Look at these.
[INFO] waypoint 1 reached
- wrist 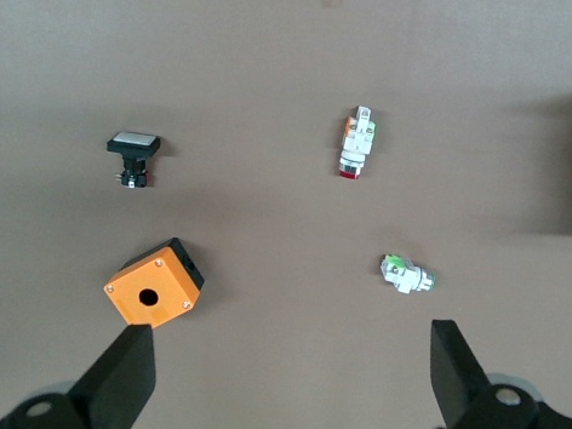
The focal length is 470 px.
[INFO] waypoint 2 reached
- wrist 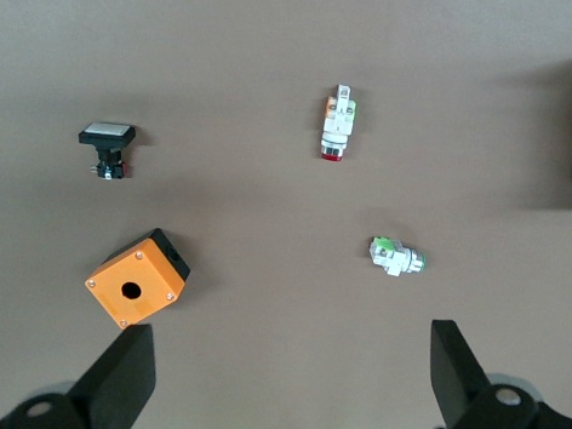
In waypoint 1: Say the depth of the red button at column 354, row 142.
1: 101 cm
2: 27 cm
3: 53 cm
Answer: 3
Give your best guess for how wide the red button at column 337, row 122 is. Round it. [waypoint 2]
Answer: 3 cm.
